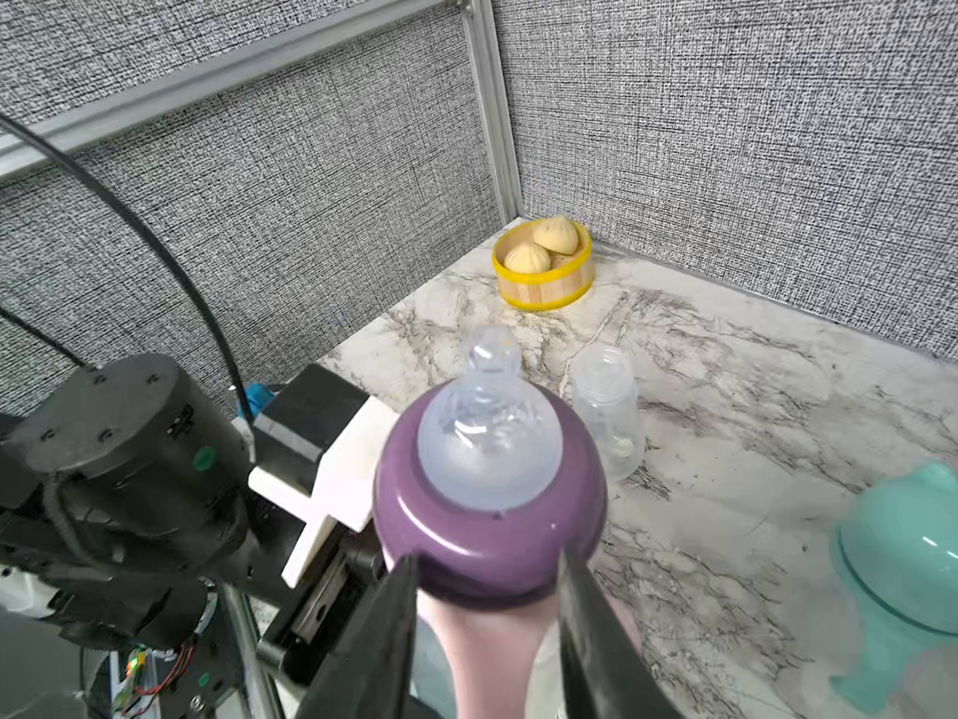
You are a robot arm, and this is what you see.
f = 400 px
The left-right offset of the bottle at (604, 383) with respect to the end effector is 10.2 cm to the right.
Projected onto the approach axis, the distance from the fingertips to the bottle at (604, 383) comes to 24.7 cm.
